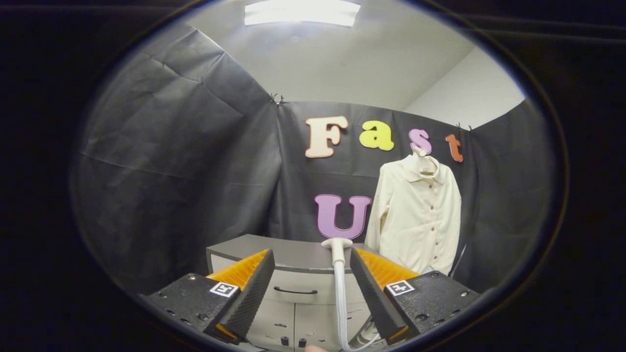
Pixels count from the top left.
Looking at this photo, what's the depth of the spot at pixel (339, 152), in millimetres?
Roughly 932 millimetres from the viewpoint.
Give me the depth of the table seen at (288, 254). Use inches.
Its depth is about 16.9 inches.
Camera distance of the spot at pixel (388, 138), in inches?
Depth: 37.8 inches.
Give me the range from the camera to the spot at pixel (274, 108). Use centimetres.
About 97.0 centimetres from the camera.
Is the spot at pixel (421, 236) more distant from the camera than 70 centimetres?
No.
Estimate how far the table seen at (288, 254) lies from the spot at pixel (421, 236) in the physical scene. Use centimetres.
Straight line: 47.6 centimetres.
